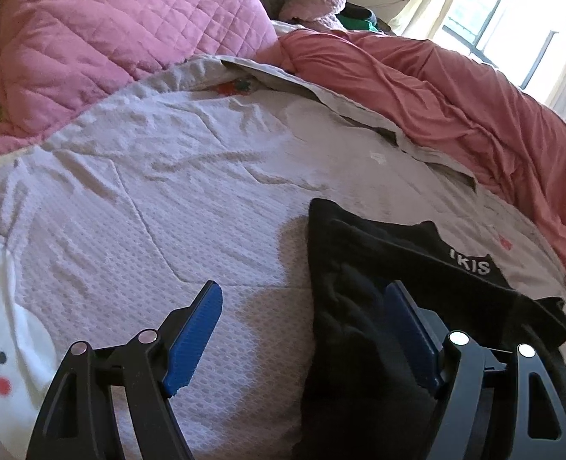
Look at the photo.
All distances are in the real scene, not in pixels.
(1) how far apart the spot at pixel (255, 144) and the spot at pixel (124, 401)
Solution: 11 inches
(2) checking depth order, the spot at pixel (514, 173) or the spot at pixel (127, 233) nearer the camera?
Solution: The spot at pixel (127, 233)
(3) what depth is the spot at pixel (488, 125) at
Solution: 18 inches
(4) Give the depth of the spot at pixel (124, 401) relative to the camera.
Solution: 3 inches
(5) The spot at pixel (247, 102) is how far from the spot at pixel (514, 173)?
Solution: 27 inches
